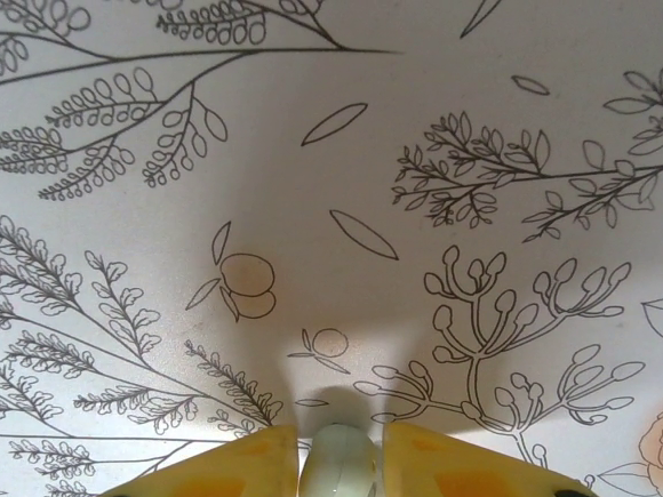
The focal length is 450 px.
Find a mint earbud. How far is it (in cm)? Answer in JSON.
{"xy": [337, 474], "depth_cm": 8.6}
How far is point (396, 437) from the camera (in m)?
0.082
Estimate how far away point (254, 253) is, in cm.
7.6
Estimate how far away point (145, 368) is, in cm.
8.9
